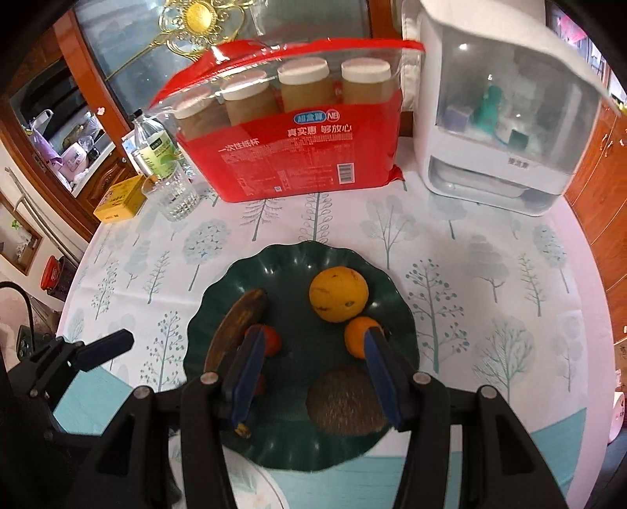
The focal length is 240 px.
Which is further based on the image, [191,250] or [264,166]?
[191,250]

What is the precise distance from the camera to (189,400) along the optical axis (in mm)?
62

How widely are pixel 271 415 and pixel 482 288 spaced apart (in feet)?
0.886

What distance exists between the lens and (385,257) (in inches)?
10.76

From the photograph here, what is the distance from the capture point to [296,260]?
26.8 cm

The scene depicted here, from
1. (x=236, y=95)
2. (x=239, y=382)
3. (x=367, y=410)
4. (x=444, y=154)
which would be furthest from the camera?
(x=444, y=154)

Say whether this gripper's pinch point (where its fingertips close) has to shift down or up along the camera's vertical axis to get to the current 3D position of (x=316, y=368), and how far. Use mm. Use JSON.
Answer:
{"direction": "down", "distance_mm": 59}

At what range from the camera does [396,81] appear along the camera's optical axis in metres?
0.190

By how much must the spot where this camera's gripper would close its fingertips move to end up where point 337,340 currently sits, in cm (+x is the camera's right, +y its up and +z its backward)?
(2.1, -3.3, -9.9)

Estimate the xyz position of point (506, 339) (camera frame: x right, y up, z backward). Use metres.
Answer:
(0.214, -0.078, -0.196)

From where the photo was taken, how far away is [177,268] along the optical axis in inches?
12.56

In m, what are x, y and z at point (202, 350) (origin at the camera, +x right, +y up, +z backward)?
(-0.121, -0.087, -0.227)

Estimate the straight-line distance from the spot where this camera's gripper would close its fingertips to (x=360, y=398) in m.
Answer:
0.071

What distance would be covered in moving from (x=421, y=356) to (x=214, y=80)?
14.57 inches

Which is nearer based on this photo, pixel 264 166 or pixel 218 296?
pixel 218 296

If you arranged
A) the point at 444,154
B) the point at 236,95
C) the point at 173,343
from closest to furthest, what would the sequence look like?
the point at 236,95, the point at 444,154, the point at 173,343

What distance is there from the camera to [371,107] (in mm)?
204

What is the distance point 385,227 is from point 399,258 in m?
0.048

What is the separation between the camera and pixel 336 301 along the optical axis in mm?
206

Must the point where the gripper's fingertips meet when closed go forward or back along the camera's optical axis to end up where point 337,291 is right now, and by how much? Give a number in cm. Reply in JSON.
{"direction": "forward", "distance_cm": 7.7}

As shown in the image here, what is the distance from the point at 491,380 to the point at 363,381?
0.153 metres

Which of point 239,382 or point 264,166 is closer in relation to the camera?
point 239,382

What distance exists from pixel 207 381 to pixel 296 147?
0.265 metres

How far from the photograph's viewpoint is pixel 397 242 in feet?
0.920

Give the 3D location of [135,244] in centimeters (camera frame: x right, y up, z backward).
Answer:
(-35.2, 4.9, -37.2)

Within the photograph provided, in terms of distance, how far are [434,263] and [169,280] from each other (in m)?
0.363

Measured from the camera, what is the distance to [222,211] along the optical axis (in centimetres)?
36.2
